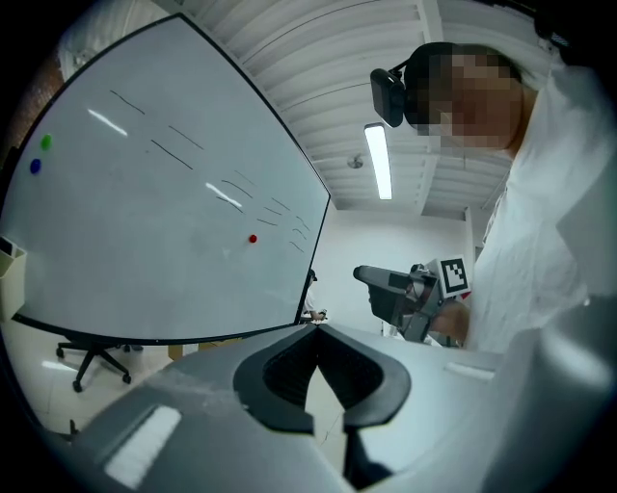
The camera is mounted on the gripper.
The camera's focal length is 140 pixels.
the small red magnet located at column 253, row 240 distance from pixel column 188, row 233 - 0.2 m
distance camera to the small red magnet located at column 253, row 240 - 0.5 m
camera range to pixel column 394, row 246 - 2.7 m
